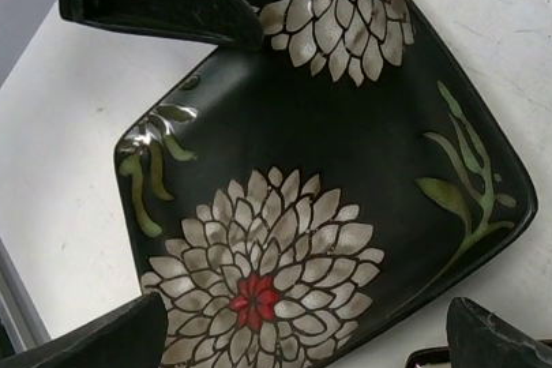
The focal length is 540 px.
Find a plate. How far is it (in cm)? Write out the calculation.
Pixel: (325, 175)
Edge pixels: (142, 285), (460, 69)
Apparent span = sqrt((460 - 142)^2 + (285 - 69)^2) = 384 px
Real span ≈ 19.3 cm
Depth = focal length * real span / apparent span = 540 * 19.3 / 384 = 27.1 cm
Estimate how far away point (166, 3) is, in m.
0.239
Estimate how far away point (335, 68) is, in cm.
27.7
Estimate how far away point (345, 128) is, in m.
0.267
